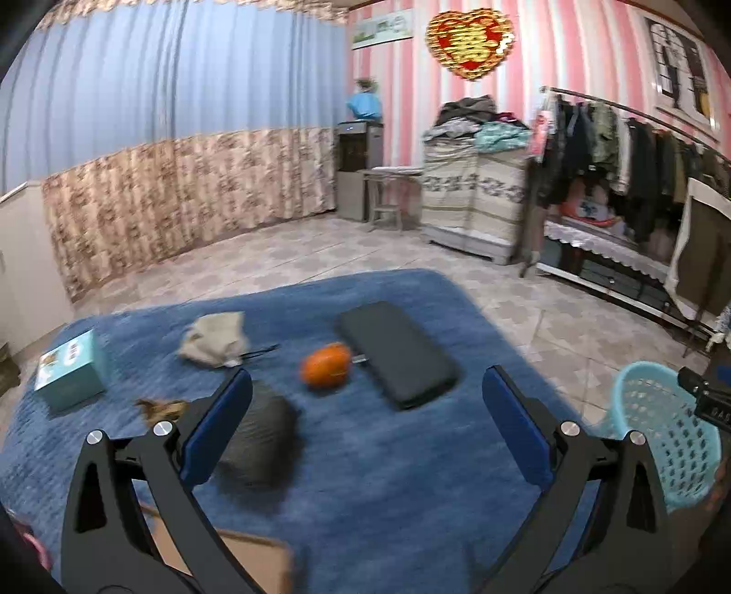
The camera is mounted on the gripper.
Query: Camera-to-spot at pixel (x=284, y=86) range, in meters?
Result: 2.04 m.
Query: Compare the depth of the spot at pixel (x=353, y=68) and the spot at pixel (x=586, y=329). Which is farther?
Result: The spot at pixel (x=353, y=68).
Query: Measure the straight-line distance from the spot at pixel (x=353, y=68) to the spot at pixel (x=284, y=86). (in meters)
Result: 0.92 m.
Query: Between the spot at pixel (x=595, y=319) and the spot at pixel (x=294, y=106), what's the distance, in meters?
Result: 2.96 m.
Query: Where along the depth axis is the spot at pixel (x=215, y=182), counting from the camera, in meters?
Result: 2.02 m.
Query: Which is nearer to the camera, would you say: the spot at pixel (x=294, y=106) or the spot at pixel (x=312, y=399)?
Result: The spot at pixel (x=312, y=399).
